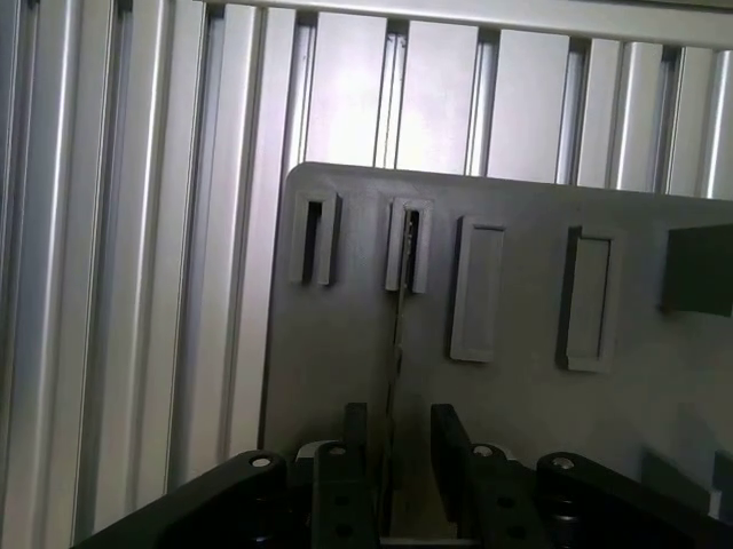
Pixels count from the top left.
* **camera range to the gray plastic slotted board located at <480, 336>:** 0.182m
